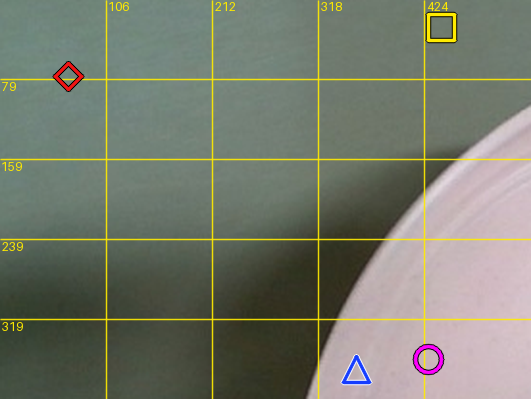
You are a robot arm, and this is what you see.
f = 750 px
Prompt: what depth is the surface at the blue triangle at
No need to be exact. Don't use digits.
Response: one hundred fifty millimetres

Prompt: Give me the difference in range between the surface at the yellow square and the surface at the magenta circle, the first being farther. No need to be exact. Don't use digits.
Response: eighty-four millimetres

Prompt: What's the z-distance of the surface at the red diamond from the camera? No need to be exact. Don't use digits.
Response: two hundred ten millimetres

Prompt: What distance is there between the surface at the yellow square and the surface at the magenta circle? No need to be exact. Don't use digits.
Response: one hundred twenty-four millimetres

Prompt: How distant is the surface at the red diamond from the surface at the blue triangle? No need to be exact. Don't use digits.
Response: one hundred fifteen millimetres

